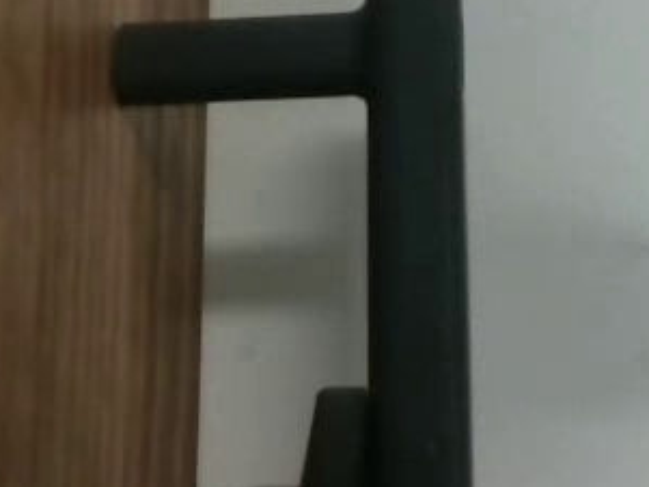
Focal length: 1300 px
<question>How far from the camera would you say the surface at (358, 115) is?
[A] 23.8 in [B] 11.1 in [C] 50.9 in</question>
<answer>[B]</answer>
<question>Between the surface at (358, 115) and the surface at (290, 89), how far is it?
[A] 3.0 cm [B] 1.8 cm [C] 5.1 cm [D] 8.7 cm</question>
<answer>[D]</answer>
